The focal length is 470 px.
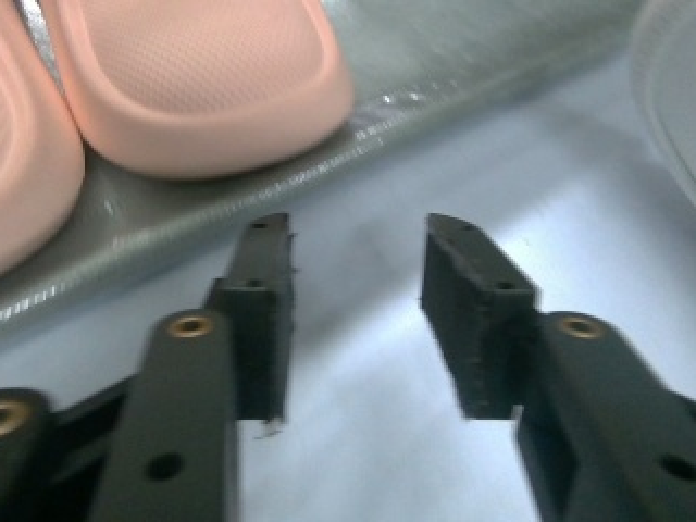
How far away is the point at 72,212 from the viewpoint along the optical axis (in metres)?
0.134

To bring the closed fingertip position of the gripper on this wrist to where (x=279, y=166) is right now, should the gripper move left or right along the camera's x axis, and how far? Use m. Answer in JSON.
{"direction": "left", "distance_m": 0.027}

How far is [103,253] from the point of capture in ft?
0.413

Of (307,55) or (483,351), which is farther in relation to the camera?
(307,55)

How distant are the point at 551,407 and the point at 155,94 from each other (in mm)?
121

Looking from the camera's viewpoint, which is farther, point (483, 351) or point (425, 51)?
point (425, 51)

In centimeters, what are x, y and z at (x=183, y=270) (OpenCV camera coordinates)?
(-4.7, 0.3, 13.4)

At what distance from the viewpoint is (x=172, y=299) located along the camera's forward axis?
12.9 centimetres

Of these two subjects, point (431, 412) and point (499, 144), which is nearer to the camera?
point (431, 412)

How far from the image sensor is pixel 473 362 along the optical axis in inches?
3.34

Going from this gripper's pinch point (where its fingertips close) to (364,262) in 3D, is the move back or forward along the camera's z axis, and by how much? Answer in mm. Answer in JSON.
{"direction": "forward", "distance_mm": 29}

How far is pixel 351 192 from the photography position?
156mm

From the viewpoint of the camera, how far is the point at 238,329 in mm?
80

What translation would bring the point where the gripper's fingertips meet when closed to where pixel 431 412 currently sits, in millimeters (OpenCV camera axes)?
(17, 32, 9)

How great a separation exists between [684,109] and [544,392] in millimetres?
102

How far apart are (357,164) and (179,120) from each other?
0.061 meters

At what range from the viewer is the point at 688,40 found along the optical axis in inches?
4.68

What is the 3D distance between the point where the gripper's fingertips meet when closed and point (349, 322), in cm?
2.2

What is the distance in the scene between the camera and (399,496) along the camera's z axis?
0.112 meters

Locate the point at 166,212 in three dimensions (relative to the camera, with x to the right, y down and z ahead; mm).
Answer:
(-53, -14, 136)

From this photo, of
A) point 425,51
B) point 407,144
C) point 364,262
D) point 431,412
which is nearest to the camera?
point 431,412

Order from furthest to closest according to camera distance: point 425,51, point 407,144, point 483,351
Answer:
point 425,51 > point 407,144 > point 483,351

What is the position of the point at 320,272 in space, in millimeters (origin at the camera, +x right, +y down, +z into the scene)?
(-8, 4, 140)

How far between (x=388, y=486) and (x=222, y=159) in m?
0.095

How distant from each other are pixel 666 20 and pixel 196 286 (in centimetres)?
14.0

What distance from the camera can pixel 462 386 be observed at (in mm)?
91

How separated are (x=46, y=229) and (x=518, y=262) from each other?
13.5 centimetres
